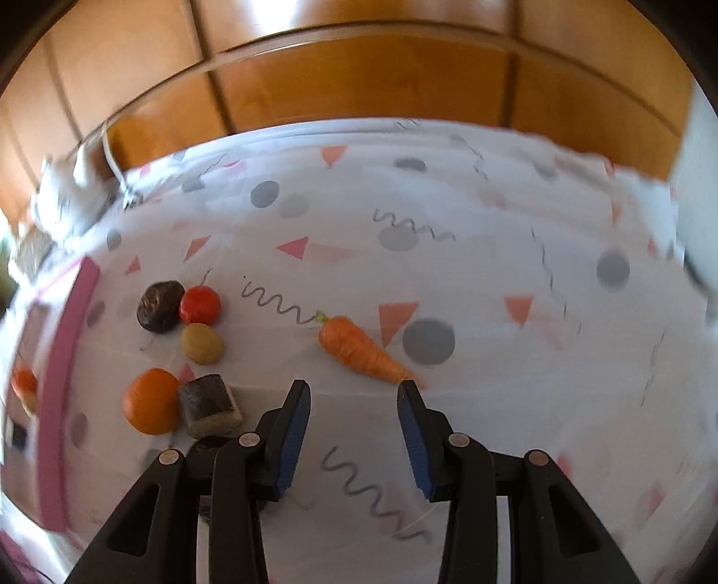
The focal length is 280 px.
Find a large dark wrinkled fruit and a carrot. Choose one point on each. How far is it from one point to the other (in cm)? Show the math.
Large dark wrinkled fruit: pixel (158, 309), depth ≈ 16.1 cm
Carrot: pixel (342, 339), depth ≈ 14.4 cm
Offset in the image plane ≈ 13.3 cm
Depth offset = 16.1 - 14.4 = 1.7 cm
Straight-line distance = √(offset in the image plane² + depth offset²) = √(13.3² + 1.7²) = 13.4 cm
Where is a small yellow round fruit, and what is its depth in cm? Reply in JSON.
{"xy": [203, 345], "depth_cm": 14.6}
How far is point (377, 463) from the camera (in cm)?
12.1
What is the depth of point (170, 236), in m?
0.237
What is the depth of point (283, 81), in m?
0.252
